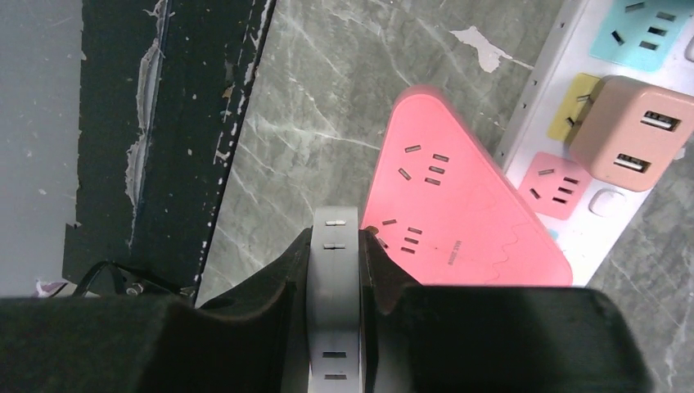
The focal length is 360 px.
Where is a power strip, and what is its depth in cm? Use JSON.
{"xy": [586, 233], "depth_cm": 20.4}
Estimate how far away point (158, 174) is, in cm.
27.0
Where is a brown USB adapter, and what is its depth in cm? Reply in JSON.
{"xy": [632, 130], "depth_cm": 13.8}
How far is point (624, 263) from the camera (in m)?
0.24
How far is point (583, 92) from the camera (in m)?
0.17
